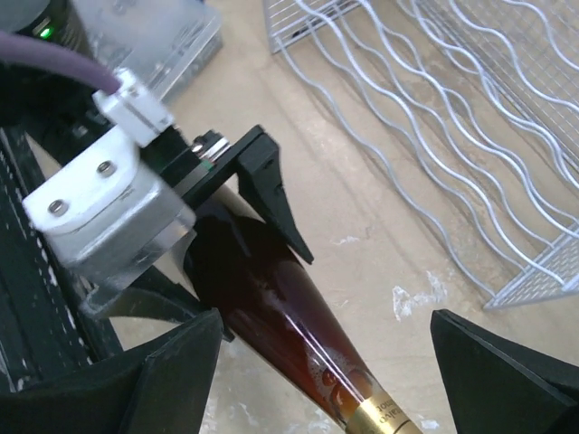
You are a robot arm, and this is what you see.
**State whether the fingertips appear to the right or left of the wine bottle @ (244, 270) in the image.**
right

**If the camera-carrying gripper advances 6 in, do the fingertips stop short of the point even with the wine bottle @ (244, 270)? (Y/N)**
N

